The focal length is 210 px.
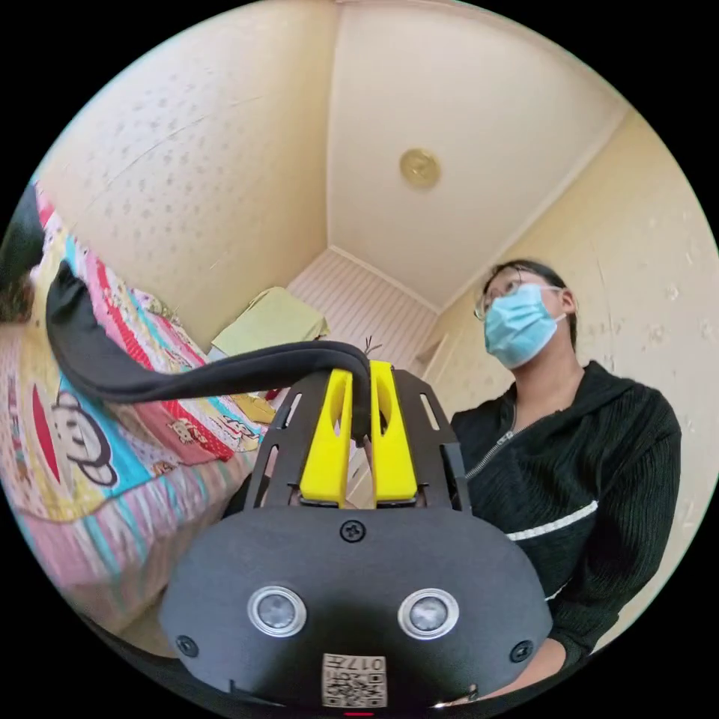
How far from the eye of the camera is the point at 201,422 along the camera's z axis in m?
0.579

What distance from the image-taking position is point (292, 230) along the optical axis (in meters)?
2.428

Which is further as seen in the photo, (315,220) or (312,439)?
(315,220)

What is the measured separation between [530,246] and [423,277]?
5.820ft

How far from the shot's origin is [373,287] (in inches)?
132.96

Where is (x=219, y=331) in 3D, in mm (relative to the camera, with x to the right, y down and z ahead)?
(-1888, -469, 2395)

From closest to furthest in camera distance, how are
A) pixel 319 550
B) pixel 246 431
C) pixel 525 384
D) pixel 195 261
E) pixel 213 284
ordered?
pixel 319 550
pixel 525 384
pixel 246 431
pixel 195 261
pixel 213 284

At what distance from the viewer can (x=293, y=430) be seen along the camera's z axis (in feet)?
0.260

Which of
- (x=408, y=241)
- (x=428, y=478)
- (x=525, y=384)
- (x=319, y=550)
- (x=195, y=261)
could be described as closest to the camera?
(x=319, y=550)

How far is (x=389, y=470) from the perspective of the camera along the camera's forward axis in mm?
67

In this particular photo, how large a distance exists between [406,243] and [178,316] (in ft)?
9.617

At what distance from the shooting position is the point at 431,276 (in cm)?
283.6

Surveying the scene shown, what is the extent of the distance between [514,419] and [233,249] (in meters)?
2.634

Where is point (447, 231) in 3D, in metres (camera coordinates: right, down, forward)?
(1.019, -1.608, 2.095)

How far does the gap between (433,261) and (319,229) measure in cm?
182.9

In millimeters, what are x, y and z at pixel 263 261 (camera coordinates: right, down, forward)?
(-1283, -1375, 2372)

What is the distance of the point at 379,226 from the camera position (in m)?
2.565

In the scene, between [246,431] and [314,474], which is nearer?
[314,474]

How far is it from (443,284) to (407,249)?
0.737m

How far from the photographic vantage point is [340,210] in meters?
2.631

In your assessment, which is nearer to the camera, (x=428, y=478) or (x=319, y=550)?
(x=319, y=550)

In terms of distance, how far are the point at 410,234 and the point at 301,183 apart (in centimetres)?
153.6

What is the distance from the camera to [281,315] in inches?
106.30
